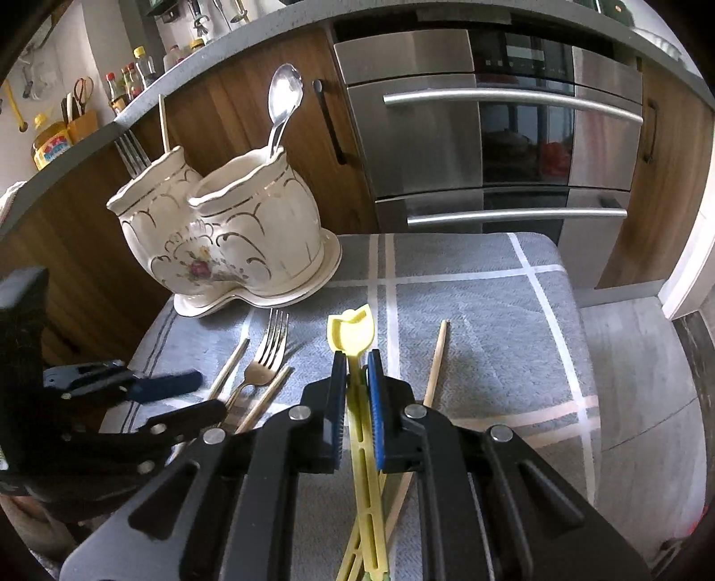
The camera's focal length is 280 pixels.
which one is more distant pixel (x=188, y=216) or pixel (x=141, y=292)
pixel (x=141, y=292)
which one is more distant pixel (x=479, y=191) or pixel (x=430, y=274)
pixel (x=479, y=191)
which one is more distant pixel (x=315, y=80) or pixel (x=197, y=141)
pixel (x=197, y=141)
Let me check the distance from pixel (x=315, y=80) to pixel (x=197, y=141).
253 millimetres
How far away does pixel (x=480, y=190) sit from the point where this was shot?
435 millimetres
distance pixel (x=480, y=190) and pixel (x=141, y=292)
702 millimetres
